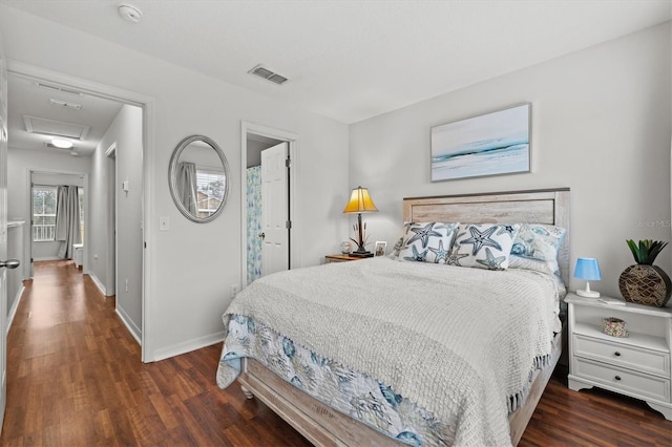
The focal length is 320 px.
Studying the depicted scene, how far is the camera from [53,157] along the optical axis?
6184 mm

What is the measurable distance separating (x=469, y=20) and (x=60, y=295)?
6065 millimetres

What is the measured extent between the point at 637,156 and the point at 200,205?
133 inches

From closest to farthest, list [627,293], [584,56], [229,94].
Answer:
1. [627,293]
2. [584,56]
3. [229,94]

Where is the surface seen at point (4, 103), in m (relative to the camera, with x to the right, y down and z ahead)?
(-1.79, -0.65, 1.74)

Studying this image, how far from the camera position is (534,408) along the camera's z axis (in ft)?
5.88

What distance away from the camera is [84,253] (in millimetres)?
6555

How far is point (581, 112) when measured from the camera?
96.4 inches

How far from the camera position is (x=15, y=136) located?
495 cm

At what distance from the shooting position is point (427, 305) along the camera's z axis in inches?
53.6

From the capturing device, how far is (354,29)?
2215mm

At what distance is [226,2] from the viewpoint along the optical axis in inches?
76.4

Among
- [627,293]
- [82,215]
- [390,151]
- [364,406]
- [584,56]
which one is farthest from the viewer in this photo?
[82,215]

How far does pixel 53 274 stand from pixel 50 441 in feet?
21.0

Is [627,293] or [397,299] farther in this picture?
[627,293]

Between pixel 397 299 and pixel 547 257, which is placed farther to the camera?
pixel 547 257

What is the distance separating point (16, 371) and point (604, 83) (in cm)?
481

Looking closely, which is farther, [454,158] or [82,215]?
[82,215]

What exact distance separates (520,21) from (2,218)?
3236mm

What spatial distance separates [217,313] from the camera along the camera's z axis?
9.78 feet

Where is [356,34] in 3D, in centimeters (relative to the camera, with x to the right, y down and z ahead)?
(14, -134, 226)

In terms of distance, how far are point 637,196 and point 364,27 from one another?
220 centimetres

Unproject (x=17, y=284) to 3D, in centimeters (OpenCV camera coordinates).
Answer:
(-415, 80, 418)
